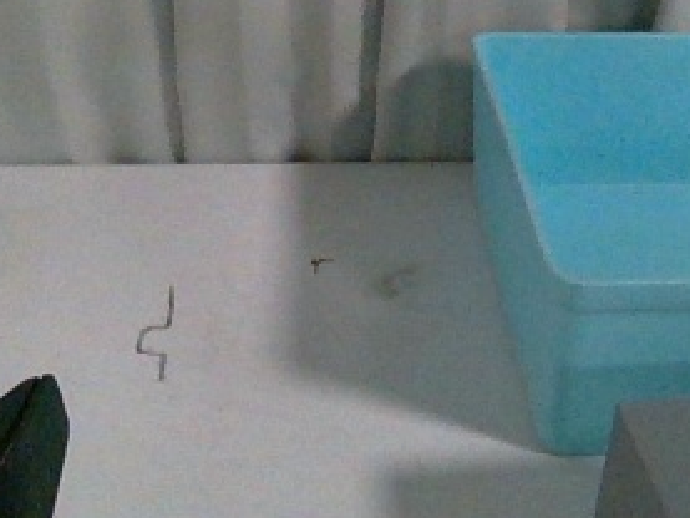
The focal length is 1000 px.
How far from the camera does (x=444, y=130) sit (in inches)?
24.66

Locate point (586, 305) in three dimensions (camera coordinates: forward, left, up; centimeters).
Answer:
(37.6, -9.1, -1.7)

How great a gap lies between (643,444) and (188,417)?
211 mm

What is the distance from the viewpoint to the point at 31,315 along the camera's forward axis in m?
0.516

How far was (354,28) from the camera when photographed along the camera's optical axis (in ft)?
1.888

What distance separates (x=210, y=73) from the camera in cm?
59.1

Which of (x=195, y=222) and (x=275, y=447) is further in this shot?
(x=195, y=222)

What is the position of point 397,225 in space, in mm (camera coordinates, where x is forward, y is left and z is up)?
(582, -31, 20)

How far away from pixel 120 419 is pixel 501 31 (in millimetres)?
306

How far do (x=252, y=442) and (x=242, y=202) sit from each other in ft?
0.632

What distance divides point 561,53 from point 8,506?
0.522 meters

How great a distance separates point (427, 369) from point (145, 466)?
13.9cm

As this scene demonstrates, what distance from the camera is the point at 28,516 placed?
9.3cm

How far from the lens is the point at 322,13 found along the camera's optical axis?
57.0 cm

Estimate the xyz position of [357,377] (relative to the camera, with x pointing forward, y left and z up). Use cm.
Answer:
(47.9, -0.6, -5.5)

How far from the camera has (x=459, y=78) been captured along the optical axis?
598 millimetres

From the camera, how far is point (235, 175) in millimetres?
628

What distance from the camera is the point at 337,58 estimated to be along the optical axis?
0.591 m

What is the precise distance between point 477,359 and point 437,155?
19.0 centimetres

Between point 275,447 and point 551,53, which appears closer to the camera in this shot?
point 275,447
